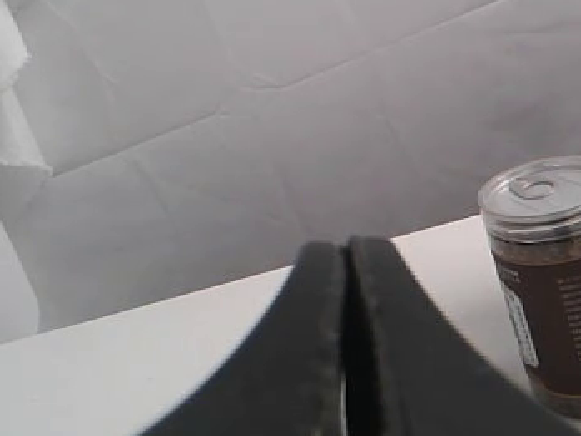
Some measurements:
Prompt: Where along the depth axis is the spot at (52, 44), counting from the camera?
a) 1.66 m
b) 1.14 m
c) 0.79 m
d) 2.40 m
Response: c

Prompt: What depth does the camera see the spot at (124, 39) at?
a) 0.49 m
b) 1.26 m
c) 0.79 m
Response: c

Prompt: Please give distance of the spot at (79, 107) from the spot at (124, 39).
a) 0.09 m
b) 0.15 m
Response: a

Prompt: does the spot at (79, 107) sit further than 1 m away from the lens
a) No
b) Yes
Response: a

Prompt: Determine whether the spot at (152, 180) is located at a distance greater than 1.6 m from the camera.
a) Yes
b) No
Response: b

